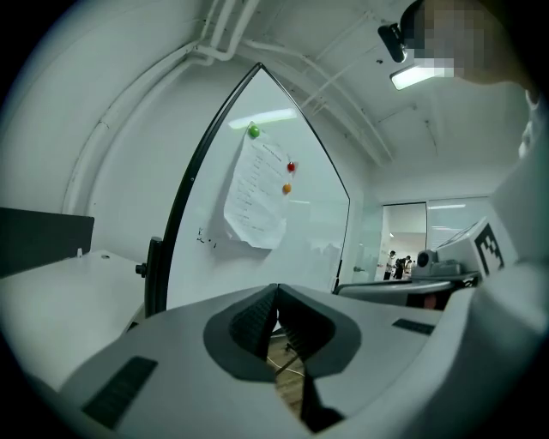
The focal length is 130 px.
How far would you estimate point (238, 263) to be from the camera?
28.9cm

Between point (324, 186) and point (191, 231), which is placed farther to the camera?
point (324, 186)

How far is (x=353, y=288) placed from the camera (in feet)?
0.319

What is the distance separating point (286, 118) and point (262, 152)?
181 millimetres

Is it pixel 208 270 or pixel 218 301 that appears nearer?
pixel 218 301

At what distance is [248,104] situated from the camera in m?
0.260

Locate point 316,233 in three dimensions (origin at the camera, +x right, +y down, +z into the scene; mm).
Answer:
(196, 67, 584)

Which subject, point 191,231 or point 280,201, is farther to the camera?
point 280,201

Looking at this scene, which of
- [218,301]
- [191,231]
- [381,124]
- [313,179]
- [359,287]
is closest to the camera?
[218,301]

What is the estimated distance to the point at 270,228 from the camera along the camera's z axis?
0.337m

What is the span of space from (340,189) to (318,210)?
0.362 m

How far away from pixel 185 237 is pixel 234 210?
0.105 m

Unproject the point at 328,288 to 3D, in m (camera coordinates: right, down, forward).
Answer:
(0.409, 0.525, 0.871)

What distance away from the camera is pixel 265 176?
32.4 centimetres

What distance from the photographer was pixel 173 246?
18.9 centimetres

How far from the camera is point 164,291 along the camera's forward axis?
0.174 metres

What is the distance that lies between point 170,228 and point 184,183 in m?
0.082

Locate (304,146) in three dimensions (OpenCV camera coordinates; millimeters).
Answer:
(116, -283, 454)

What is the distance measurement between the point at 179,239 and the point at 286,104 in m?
0.512

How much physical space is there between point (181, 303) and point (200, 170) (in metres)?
0.263

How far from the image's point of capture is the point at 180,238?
0.199 m

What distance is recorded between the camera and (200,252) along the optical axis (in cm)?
22.6

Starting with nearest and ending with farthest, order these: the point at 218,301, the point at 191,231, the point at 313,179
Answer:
the point at 218,301, the point at 191,231, the point at 313,179
